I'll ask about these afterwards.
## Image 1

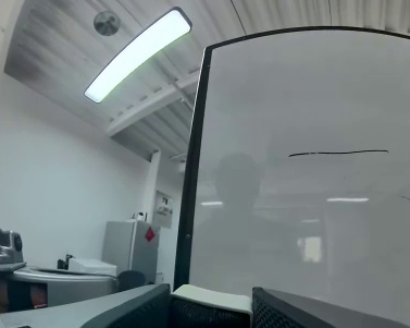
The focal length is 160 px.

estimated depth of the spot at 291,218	15 cm.
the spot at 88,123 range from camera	227 cm.
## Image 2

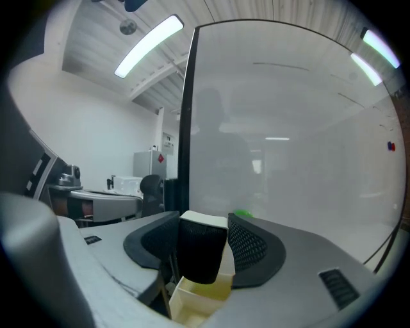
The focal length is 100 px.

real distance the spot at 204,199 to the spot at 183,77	204 cm.
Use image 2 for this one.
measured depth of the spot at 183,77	137 cm.
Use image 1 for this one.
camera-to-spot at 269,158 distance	19 cm.
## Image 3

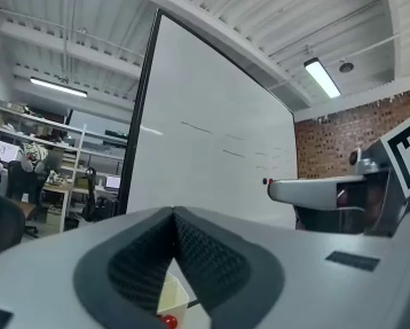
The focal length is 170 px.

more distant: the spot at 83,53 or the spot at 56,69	The spot at 56,69.
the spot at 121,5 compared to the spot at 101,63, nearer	The spot at 121,5.
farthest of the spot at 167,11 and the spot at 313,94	The spot at 313,94.
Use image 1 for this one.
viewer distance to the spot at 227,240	16 cm.
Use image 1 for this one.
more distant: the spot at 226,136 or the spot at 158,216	The spot at 158,216.
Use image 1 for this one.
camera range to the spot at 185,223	19 cm.
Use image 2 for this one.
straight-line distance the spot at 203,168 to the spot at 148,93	291 cm.
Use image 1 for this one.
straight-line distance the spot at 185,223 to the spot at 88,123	280 cm.
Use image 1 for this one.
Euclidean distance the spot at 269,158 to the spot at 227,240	11 cm.
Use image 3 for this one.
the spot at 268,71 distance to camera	238 cm.
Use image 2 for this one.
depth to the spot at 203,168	14 cm.
